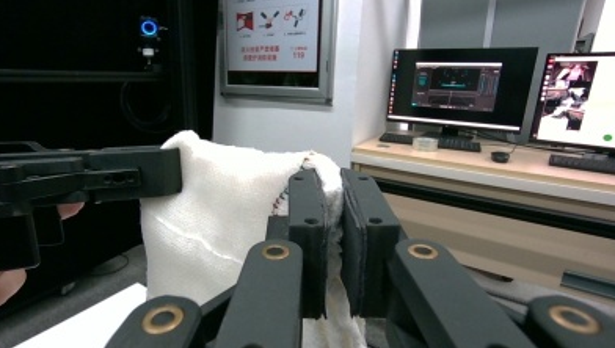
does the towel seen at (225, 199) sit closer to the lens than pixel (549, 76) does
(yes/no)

yes

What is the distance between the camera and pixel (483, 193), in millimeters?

1258 mm

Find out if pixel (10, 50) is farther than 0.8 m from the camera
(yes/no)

yes

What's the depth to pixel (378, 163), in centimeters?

142.1 cm

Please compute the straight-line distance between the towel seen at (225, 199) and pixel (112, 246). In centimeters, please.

192.0 cm

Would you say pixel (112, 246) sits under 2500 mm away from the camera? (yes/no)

yes

